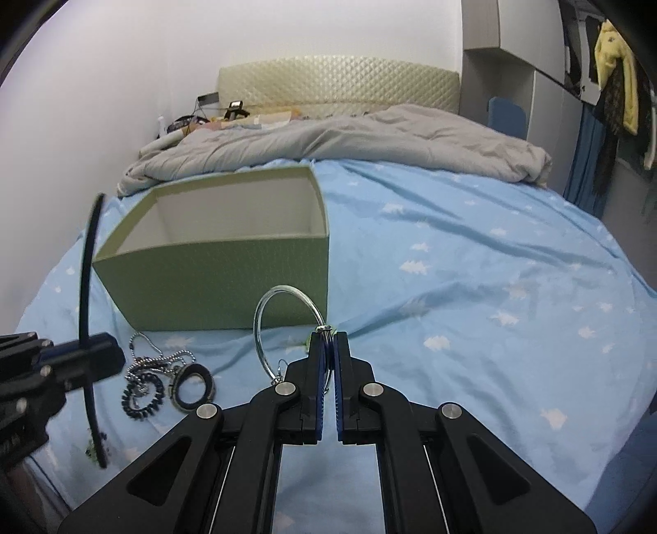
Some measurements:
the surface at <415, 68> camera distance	1226 mm.
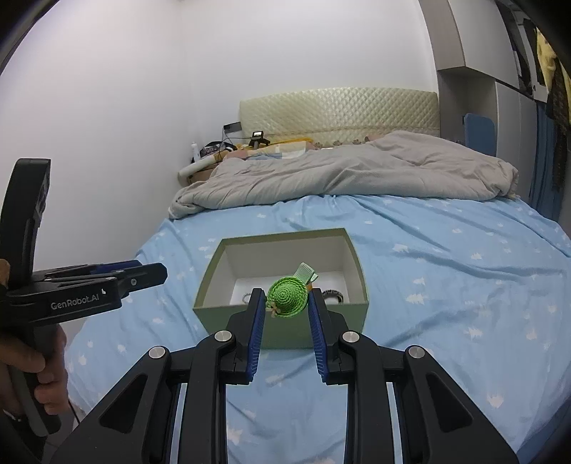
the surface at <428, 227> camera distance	508 mm.
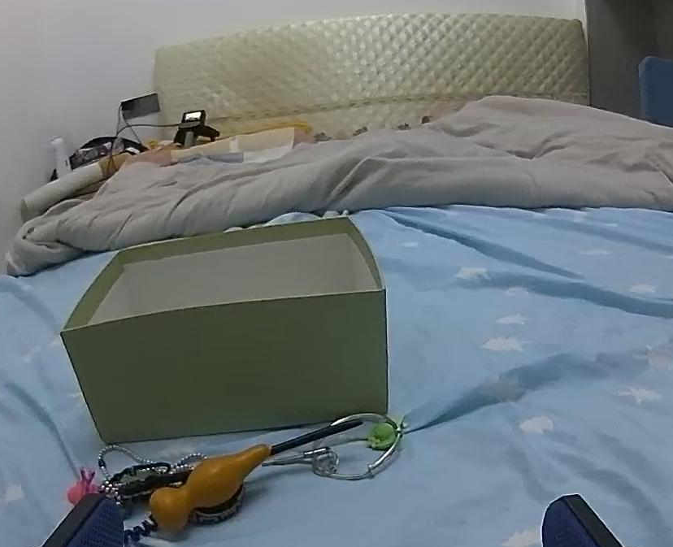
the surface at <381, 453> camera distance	327 mm.
